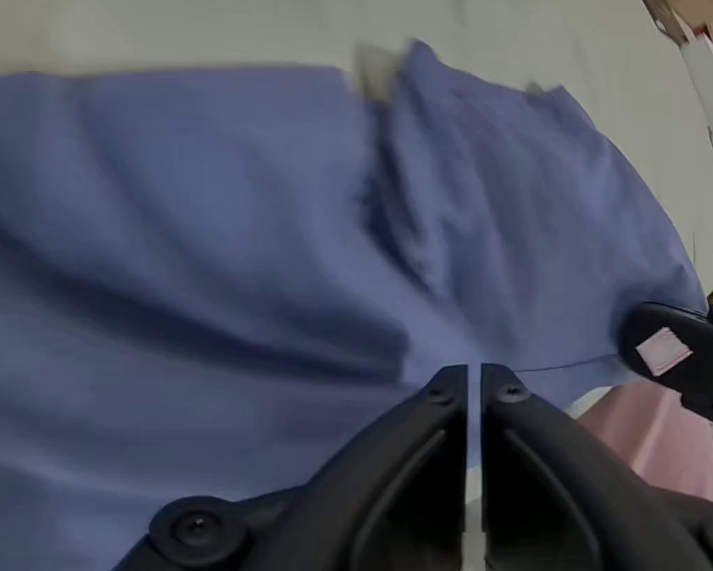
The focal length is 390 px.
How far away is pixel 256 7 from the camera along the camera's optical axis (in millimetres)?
153

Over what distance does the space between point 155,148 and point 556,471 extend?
152mm

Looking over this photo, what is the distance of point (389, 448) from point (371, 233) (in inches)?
3.81

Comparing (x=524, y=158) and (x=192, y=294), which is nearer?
(x=192, y=294)

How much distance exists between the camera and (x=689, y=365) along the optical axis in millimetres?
132

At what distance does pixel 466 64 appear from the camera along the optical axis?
204 mm

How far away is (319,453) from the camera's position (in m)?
0.151

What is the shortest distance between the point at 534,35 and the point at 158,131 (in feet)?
0.897

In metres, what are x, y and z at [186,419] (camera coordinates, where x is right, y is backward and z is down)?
(-0.063, -0.134, 0.049)

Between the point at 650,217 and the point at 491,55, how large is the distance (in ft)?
0.484

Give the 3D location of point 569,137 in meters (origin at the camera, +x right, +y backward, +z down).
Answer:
(0.125, -0.199, -0.087)

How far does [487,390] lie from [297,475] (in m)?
0.093

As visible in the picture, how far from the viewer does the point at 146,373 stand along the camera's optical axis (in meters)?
0.131

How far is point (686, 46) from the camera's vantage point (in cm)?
45.5

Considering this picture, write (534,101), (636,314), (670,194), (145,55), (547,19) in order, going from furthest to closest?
(670,194) → (547,19) → (534,101) → (636,314) → (145,55)

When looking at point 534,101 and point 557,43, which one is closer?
point 534,101

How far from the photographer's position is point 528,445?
71mm

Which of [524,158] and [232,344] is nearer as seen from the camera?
[232,344]

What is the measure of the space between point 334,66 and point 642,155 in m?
0.312

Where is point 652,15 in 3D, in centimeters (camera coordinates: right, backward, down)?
(47.7, -41.6, -44.9)

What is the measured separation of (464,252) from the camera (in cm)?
16.3

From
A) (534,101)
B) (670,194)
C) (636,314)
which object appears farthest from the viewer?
(670,194)

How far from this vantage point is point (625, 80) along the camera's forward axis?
303 millimetres
